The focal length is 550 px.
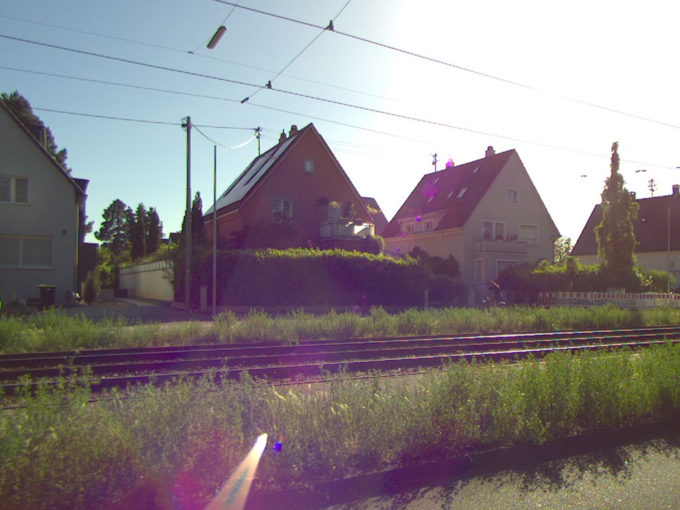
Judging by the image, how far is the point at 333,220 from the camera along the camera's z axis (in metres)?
31.4

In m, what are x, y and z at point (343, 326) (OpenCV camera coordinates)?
(0.10, 1.80, 14.40)

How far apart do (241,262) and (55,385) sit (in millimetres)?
17177

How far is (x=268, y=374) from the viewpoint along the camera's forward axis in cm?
888

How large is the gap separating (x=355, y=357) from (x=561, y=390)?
6274 mm

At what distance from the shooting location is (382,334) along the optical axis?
1445 cm

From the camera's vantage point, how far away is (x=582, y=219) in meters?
63.4

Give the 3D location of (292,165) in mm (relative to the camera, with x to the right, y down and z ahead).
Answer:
(-2680, -4996, 32570)

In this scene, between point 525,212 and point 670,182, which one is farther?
point 670,182

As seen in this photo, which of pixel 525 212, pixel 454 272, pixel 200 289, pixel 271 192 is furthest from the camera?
pixel 525 212

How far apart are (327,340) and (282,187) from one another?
1968 cm

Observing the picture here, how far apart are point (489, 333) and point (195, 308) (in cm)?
1395

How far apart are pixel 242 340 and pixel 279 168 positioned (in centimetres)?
2042

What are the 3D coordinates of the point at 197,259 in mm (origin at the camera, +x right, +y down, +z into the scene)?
(-6116, 210, 24208)

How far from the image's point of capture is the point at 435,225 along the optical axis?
40.0 meters

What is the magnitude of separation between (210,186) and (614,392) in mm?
20876

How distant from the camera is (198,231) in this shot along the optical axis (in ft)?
113

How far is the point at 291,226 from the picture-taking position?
32345 mm

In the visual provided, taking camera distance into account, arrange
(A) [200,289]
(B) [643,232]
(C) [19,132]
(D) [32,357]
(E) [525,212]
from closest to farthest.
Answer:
(D) [32,357] → (A) [200,289] → (C) [19,132] → (E) [525,212] → (B) [643,232]

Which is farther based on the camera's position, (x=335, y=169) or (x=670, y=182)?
(x=670, y=182)

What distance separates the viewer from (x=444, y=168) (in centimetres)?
4684

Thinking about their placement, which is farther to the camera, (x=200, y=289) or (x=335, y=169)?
(x=335, y=169)

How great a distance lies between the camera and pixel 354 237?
3208 cm
